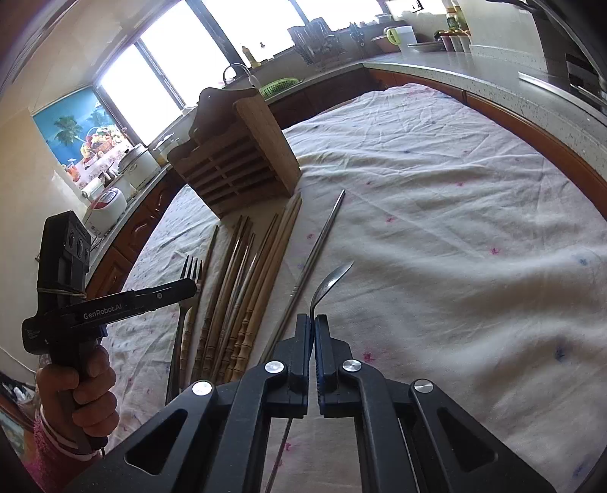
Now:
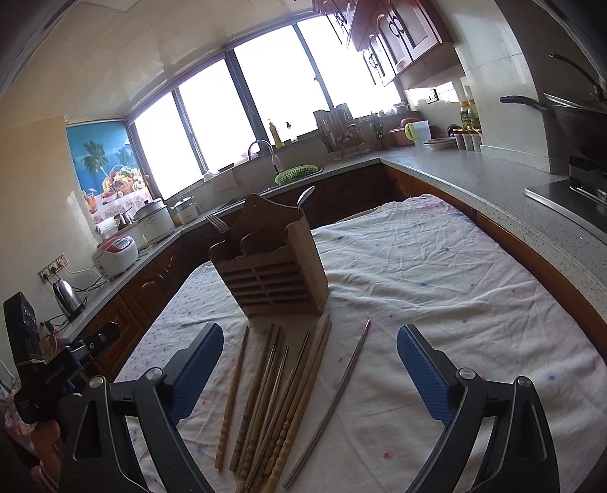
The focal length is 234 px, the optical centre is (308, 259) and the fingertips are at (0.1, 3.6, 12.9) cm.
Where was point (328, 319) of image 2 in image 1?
[297, 198]
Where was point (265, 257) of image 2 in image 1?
[219, 140]
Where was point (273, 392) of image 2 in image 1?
[235, 284]
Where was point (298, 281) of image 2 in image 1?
[258, 159]
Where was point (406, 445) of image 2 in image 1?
[394, 340]
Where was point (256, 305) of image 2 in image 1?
[223, 200]
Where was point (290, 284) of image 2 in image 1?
[251, 165]
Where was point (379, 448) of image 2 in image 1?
[357, 345]
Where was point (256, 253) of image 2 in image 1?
[209, 138]
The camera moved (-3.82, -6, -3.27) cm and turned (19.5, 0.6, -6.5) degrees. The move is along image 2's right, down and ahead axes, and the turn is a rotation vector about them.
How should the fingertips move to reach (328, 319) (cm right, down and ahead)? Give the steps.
Match in image 1: (297, 198)
Lens distortion: too large to triangulate
Depth by eye ≈ 30.0 cm
Right of the camera ≈ 2.6 cm
Down from the camera ≈ 8.0 cm
From the fingertips = (right, down, depth) - fingertips = (2.6, 8.0, 30.0) - (0.1, 3.6, 12.9) = (2.5, 4.4, 17.1) cm
If I closed now, would that point be between the fingertips? no
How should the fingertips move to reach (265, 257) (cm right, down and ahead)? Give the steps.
Match in image 1: (219, 140)
Lens distortion: too large to triangulate
Depth by eye ≈ 29.2 cm
Right of the camera = (x - centre x) * depth / focal length = (265 - 308) * 29.2 / 234 = -5.4 cm
Down from the camera = (y - centre y) * depth / focal length = (257 - 259) * 29.2 / 234 = -0.2 cm
From the fingertips = (right, down, depth) - fingertips = (-5.4, -0.2, 29.2) - (0.1, 3.6, 12.9) = (-5.5, -3.8, 16.3) cm
If I closed now, would that point be between the fingertips? no
